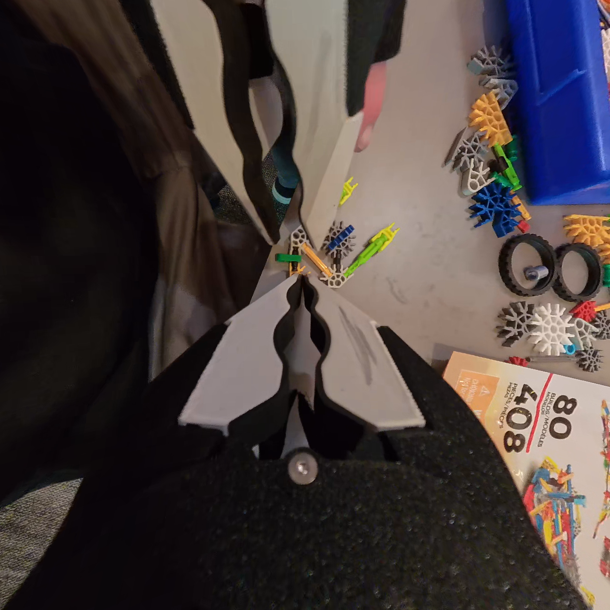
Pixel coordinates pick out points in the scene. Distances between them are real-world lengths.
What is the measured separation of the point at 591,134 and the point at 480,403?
166 millimetres

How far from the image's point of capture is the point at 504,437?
175 millimetres

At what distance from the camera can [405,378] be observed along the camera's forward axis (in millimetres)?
76

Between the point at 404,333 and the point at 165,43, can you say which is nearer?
the point at 165,43

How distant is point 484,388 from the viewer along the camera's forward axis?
0.167m

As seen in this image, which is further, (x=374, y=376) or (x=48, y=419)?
(x=48, y=419)

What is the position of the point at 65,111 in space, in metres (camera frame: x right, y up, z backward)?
(-0.132, 0.106, -0.140)

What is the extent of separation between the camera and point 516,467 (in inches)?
6.93

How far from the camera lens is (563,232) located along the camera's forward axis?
197 millimetres

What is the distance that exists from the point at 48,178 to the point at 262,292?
11.2 cm

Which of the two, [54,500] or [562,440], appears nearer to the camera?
[562,440]

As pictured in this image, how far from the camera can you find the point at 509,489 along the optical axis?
52 mm

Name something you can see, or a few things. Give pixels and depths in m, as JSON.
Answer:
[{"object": "grey-and-blue connector", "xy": [340, 239], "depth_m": 0.159}, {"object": "white snowflake connector", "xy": [551, 328], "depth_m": 0.187}, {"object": "printed parts bag", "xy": [544, 445], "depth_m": 0.181}]

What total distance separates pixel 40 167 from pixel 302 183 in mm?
119

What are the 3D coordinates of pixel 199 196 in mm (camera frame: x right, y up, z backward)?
(-97, 99, -235)

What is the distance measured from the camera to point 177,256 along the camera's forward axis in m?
0.210

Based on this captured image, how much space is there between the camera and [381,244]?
163 mm

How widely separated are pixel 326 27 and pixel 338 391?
4.11 inches
